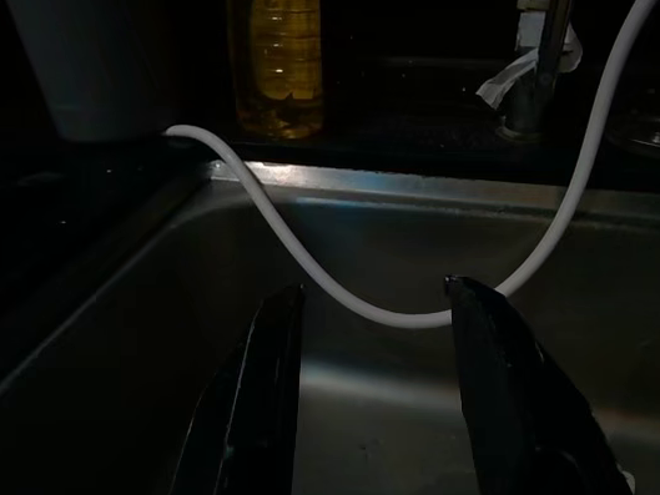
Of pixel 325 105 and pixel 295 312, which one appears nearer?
pixel 295 312

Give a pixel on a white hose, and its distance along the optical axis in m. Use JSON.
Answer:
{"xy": [312, 272], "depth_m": 0.378}

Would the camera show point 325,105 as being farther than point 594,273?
Yes

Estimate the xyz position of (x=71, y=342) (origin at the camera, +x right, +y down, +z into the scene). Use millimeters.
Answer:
(-141, 51, 277)

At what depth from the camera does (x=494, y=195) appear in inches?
14.40

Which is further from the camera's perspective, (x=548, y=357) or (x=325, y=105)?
(x=325, y=105)

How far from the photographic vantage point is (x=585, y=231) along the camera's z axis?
0.35 meters

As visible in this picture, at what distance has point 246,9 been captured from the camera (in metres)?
0.39

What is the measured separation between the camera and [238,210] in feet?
1.26

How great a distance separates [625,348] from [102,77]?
0.45 metres

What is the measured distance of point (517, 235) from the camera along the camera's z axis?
0.36 meters

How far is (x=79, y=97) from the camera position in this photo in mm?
376

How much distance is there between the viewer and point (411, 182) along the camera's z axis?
379 mm

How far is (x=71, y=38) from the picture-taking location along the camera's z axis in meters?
0.35

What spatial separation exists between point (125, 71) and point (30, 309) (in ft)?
0.65

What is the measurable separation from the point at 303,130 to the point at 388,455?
27.2 centimetres

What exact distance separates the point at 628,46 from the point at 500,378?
11.60 inches

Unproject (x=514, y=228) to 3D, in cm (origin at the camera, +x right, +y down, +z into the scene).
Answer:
(13.4, -1.4, 36.4)
